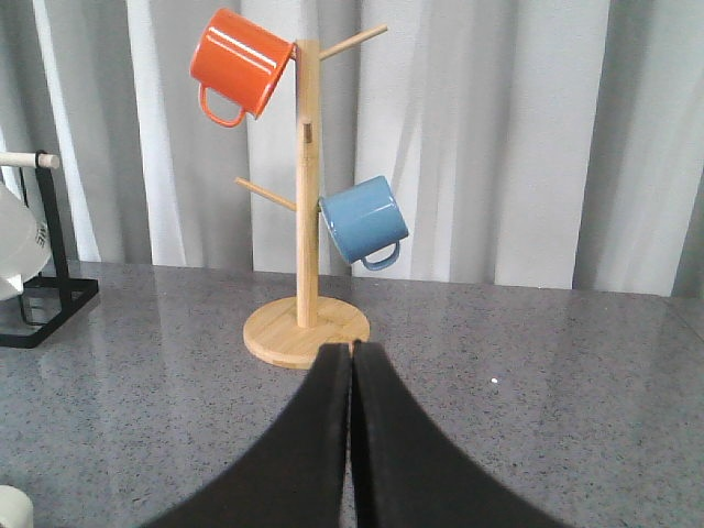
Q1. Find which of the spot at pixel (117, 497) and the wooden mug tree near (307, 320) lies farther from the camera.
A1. the wooden mug tree near (307, 320)

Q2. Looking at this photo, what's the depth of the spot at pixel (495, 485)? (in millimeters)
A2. about 66 mm

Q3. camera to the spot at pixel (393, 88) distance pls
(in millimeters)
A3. about 608 mm

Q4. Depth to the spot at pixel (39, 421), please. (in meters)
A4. about 0.434 m

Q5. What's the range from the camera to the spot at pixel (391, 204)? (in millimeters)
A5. about 498 mm

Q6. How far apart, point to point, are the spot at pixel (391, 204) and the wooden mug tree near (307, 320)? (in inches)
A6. about 6.0 in

